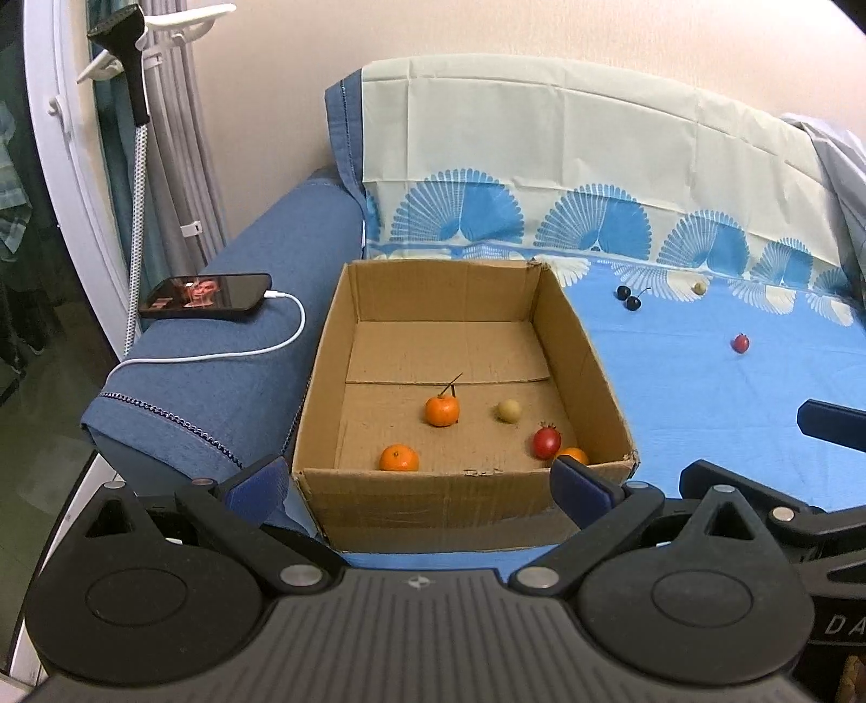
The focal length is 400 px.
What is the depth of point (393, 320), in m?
0.602
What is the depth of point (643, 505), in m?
0.081
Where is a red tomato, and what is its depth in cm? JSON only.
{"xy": [546, 441], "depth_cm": 40.4}
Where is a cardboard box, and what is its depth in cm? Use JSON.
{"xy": [433, 505], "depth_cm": 31.2}
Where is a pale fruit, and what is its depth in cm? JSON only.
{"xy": [509, 410], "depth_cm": 45.2}
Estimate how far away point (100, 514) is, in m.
0.067
